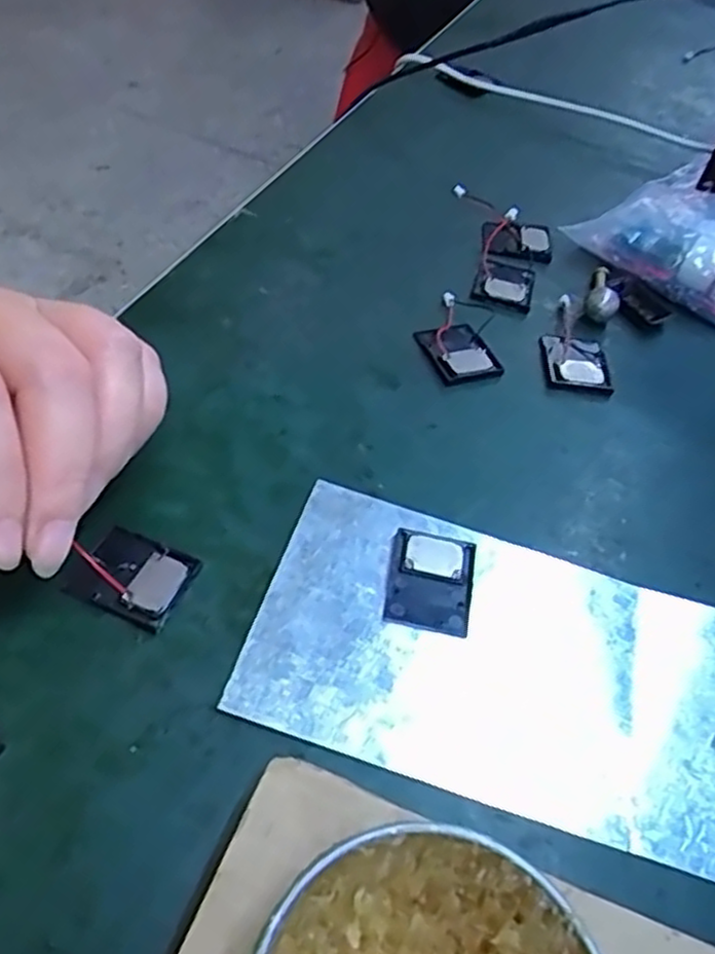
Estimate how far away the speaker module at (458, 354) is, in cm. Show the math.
Endpoints: (413, 334), (502, 374)
True size ≈ 3.8 cm
Apparent size = √((502 - 413)² + (374 - 334)²) = 98 px
Focal length ≈ 760 px
Distance = focal length × true size / apparent size = 760 × 3.8 / 98 = 29.5 cm
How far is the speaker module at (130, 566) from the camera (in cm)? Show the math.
Endpoints: (71, 561), (174, 607)
True size ≈ 3.2 cm
Apparent size = √((174 - 71)² + (607 - 561)²) = 113 px
Distance = focal length × true size / apparent size = 760 × 3.2 / 113 = 21.5 cm
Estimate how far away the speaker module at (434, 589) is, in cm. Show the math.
Endpoints: (438, 536), (424, 629)
True size ≈ 2.8 cm
Apparent size = √((438 - 424)² + (629 - 536)²) = 94 px
Distance = focal length × true size / apparent size = 760 × 2.8 / 94 = 22.6 cm
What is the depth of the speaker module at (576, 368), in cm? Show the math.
Endpoints: (540, 338), (612, 393)
True size ≈ 3.5 cm
Apparent size = √((612 - 540)² + (393 - 338)²) = 91 px
Distance = focal length × true size / apparent size = 760 × 3.5 / 91 = 29.2 cm
